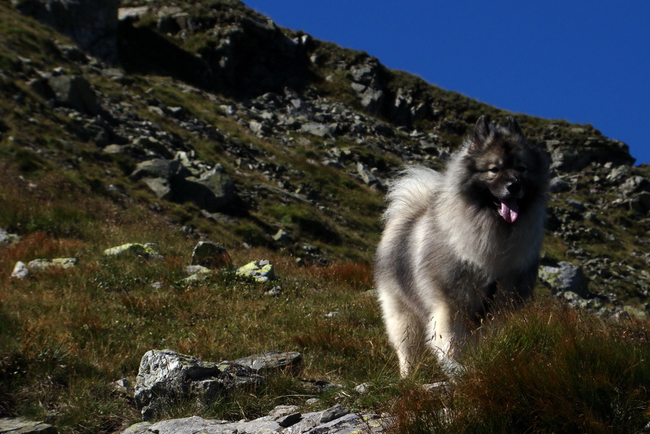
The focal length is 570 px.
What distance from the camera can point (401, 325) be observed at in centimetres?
564

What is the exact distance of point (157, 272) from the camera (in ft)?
29.5

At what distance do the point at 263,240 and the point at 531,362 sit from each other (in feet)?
41.2

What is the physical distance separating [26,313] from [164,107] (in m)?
19.1

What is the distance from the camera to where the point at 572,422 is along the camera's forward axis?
308cm

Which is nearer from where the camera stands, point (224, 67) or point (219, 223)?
point (219, 223)

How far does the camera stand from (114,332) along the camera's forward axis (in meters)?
6.37

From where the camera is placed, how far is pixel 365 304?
8.27 m

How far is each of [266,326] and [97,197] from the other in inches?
331

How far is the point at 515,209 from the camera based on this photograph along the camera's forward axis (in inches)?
187

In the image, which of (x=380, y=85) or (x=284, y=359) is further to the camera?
(x=380, y=85)

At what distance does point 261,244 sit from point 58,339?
31.8 ft

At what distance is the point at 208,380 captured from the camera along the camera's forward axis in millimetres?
4531

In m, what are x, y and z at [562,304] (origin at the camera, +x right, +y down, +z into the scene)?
(1.83, 0.68, 4.43)

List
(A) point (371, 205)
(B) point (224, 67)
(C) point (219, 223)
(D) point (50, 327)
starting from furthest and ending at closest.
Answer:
1. (B) point (224, 67)
2. (A) point (371, 205)
3. (C) point (219, 223)
4. (D) point (50, 327)

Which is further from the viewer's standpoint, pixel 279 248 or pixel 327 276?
pixel 279 248

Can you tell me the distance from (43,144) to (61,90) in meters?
4.09

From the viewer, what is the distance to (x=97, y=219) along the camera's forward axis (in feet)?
39.8

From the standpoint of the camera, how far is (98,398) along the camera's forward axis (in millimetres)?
4867

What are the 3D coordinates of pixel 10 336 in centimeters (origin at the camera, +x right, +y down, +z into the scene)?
(-312, 118, 569)

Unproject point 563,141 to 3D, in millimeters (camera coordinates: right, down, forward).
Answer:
(16357, -5172, 39344)

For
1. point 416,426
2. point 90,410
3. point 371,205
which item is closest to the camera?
point 416,426

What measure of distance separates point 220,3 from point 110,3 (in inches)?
391
